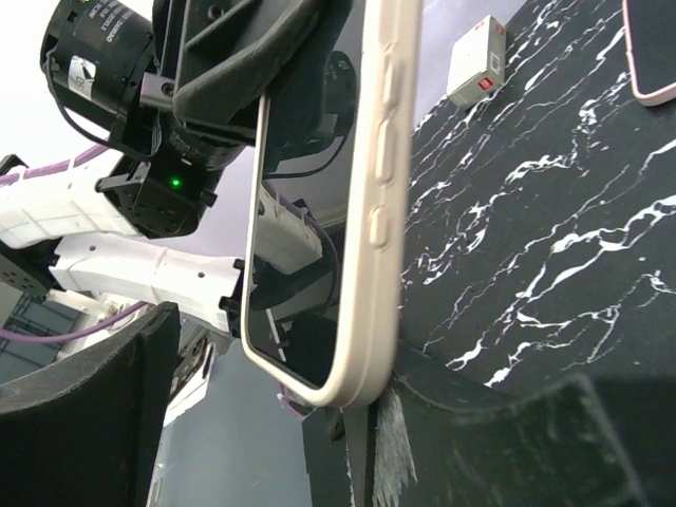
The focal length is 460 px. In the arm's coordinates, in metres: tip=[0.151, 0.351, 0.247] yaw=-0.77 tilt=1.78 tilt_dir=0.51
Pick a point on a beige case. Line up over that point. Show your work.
Beige case: at (391, 32)
Where the gripper would land: below the image
Error right in the image: about 0.084 m
Error up in the image: about -0.027 m (as if seen from straight overhead; perspective puts the point's pixel above the landing spot)
Image right, in the arm's axes = (cos(yaw), sin(yaw)) = (cos(-0.77), sin(-0.77)) = (0.718, -0.696)
Image up, in the arm's axes = (-sin(yaw), cos(yaw)) = (0.696, 0.718)
Move = error right * image right + error up * image up = 0.084 * (0.718, -0.696) + (-0.027) * (0.696, 0.718) = (0.042, -0.078) m
New position = tip + move = (0.151, 0.351) + (0.042, -0.078) = (0.193, 0.273) m
Distance to move = sqrt(0.042^2 + (-0.078)^2) = 0.089 m
Lined up already (within 0.02 m)? 0.089 >= 0.02, so no
